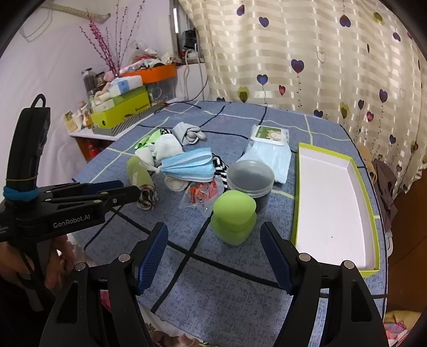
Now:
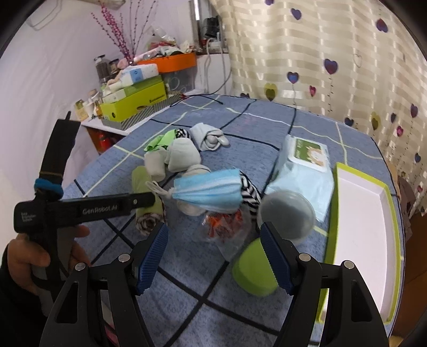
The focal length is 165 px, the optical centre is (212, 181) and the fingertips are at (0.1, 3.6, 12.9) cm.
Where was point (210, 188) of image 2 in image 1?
[189, 162]
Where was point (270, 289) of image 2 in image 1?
[245, 236]
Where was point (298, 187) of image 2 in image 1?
[259, 158]
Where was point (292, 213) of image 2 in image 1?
[254, 175]
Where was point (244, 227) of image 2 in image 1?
[218, 192]
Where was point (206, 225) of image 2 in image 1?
[188, 194]
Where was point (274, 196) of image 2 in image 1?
[239, 165]
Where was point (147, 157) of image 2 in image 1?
[138, 152]
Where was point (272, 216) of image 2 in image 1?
[238, 178]
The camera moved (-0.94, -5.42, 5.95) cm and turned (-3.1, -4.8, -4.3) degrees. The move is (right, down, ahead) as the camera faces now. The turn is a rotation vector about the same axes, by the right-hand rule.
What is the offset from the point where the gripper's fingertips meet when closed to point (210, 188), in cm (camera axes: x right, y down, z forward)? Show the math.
Same point in image 1: (189, 162)
Lens distortion: small
With the camera's turn undone = (189, 162) rotated by (3.1, 4.8, 4.3) degrees = (205, 152)
Parallax in y = 152 − 188 = -36 px
Pixels from centre = 152 − 181 = -29 px
Depth = (focal length × move down − pixels from centre × move ahead) ÷ parallax = (165 × (-5.42) − (-29) × 5.95) ÷ (-36) = (-894.3 − (-172.55)) ÷ (-36) = -721.75 ÷ (-36) = 20.0 cm
Right of the camera = (x − centre x) × depth ÷ focal length = (210 − 212) × 20.0 ÷ 165 = -0.2 cm
Down from the camera = (y − centre y) × depth ÷ focal length = (188 − 181) × 20.0 ÷ 165 = 0.8 cm
Offset = (right, down, depth) − fingertips = (-0.2, 0.8, 20.0) − (0.1, 3.6, 12.9) = (-0.3, -2.8, 7.1) cm
If I closed now, would that point be between the fingertips? no
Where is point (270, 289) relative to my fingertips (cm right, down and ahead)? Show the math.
Same point in image 1: (245, 236)
Lens distortion: too large to triangulate
Depth by eye ≈ 12.1 cm
Right of the camera ≈ 5.3 cm
Down from the camera ≈ 10.0 cm
Offset = (right, down, depth) − fingertips = (5.3, 10.0, 12.1) − (0.1, 3.6, 12.9) = (5.2, 6.4, -0.8) cm
If I closed now, would that point be between the fingertips? no
